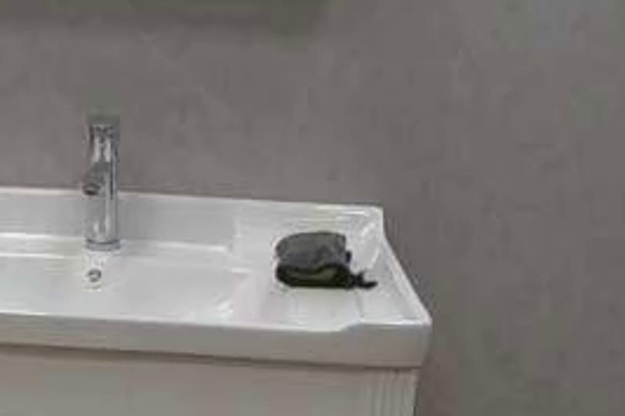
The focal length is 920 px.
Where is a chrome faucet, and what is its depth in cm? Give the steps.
Position in the image: (99, 184)
Edges: (101, 116), (101, 250)
Span in pixels = 250 - 116 = 134 px
True span: about 18.4 cm
Distance = focal length * true span / span in pixels = 920 * 18.4 / 134 = 126.3 cm
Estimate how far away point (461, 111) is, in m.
1.258
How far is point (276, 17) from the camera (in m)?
1.242
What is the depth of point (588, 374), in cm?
133.5
